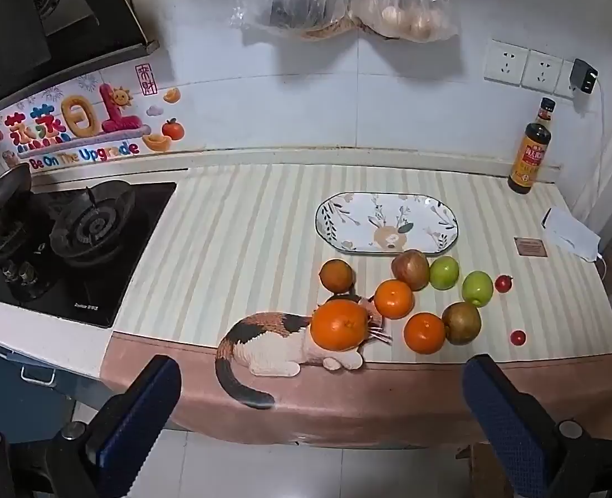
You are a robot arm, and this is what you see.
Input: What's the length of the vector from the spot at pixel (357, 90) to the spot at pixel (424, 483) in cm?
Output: Approx. 120.9 cm.
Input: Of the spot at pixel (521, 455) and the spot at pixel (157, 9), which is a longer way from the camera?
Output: The spot at pixel (157, 9).
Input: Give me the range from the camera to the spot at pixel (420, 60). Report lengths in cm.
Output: Approx. 56.8 cm.
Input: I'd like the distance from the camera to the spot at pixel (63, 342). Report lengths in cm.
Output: Approx. 52.8 cm.
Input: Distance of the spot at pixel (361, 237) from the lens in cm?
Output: Approx. 63.2 cm.
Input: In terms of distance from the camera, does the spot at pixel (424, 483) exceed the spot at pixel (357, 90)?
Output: Yep.
